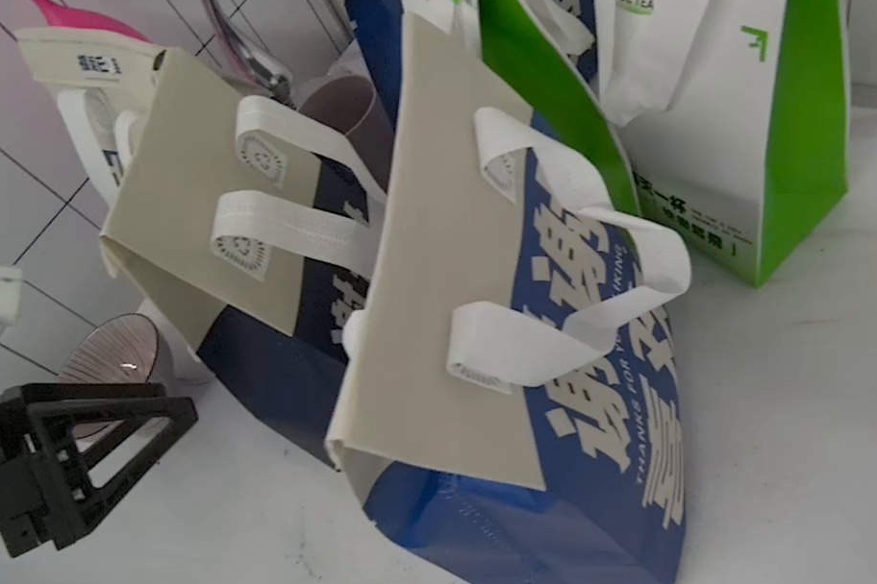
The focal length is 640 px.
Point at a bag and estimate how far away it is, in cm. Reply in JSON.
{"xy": [725, 84], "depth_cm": 35.1}
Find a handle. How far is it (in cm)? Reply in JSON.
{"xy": [507, 348], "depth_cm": 23.8}
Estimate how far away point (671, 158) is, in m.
0.43
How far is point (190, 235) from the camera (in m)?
0.30
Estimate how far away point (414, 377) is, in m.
0.21
